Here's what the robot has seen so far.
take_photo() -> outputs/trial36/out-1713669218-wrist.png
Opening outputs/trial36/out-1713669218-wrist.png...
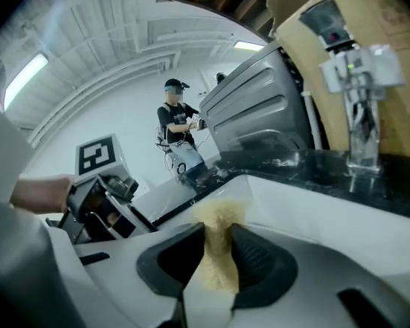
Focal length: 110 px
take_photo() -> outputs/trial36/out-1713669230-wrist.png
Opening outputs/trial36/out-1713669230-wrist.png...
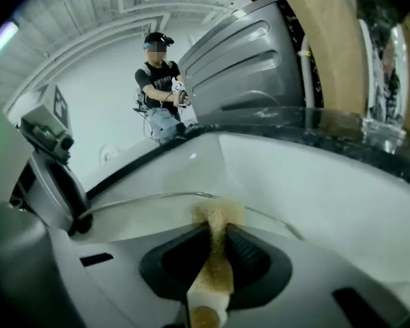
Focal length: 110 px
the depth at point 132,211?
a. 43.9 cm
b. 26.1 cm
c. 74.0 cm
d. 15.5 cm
d
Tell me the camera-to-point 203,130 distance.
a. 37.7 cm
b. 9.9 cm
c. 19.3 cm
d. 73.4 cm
c
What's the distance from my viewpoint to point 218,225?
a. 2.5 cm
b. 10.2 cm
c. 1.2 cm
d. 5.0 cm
b
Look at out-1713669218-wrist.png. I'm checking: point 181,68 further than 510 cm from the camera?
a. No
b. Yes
a
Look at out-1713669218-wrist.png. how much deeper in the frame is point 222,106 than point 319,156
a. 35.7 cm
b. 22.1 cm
a
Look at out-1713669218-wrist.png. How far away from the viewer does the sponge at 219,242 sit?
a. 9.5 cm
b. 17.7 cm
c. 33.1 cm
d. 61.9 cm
a
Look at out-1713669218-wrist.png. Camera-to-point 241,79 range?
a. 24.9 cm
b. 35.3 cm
b
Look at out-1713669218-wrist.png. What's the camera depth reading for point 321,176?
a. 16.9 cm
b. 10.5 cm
b
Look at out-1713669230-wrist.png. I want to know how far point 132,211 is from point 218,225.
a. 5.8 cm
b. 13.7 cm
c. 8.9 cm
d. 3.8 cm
b
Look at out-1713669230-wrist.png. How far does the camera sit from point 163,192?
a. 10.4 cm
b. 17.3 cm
b
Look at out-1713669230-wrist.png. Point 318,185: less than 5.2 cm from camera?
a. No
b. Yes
a
